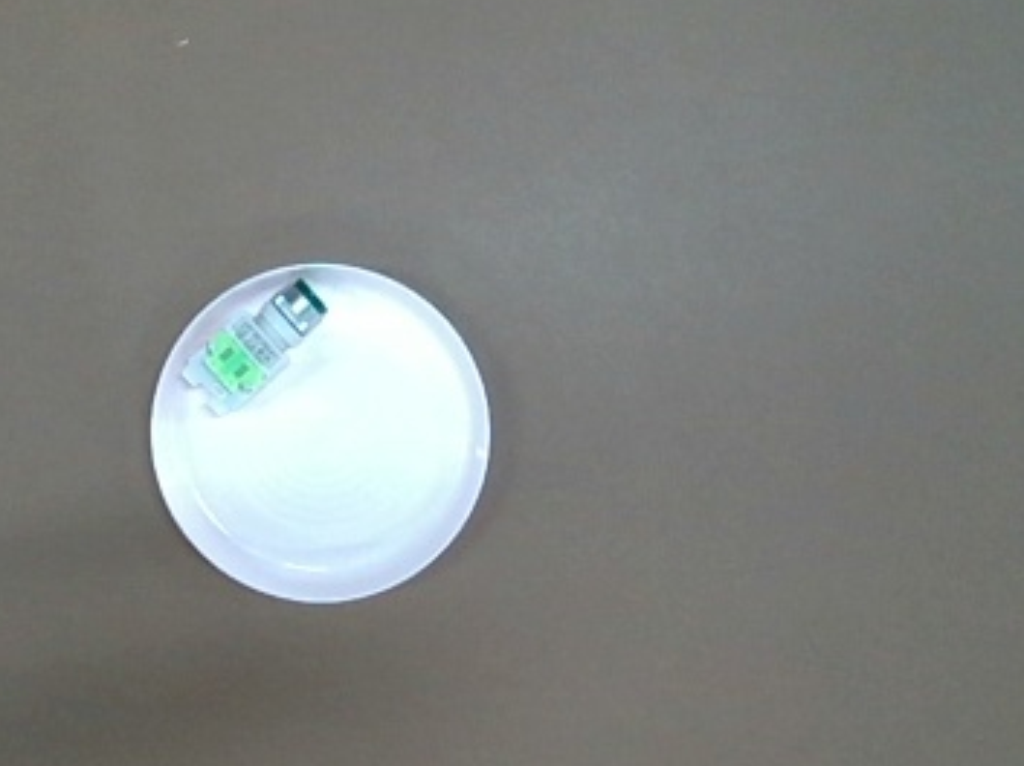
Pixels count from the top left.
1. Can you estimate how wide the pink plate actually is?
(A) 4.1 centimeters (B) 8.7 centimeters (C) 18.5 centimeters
C
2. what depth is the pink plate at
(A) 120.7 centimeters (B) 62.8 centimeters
B
